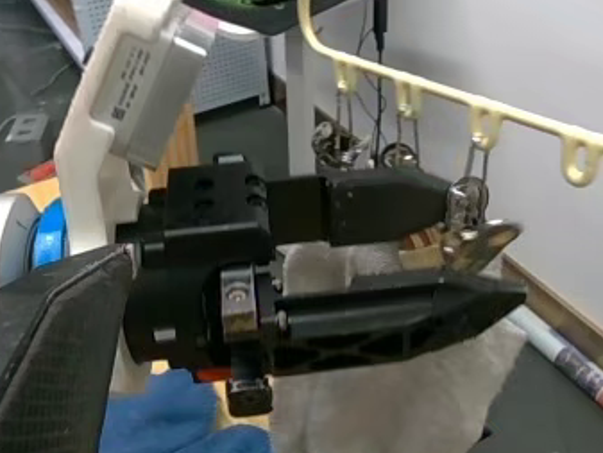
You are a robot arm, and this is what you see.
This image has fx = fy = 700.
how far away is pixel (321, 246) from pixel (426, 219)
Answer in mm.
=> 38 millimetres
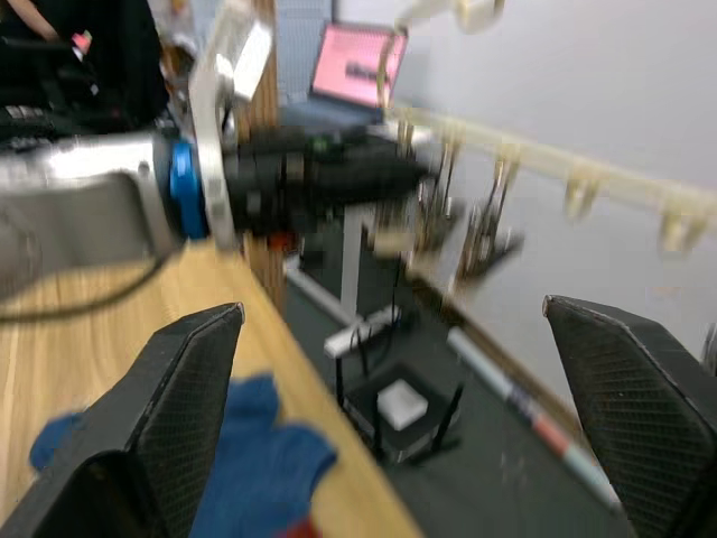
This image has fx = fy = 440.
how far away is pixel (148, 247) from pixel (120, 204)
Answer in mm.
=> 24 millimetres
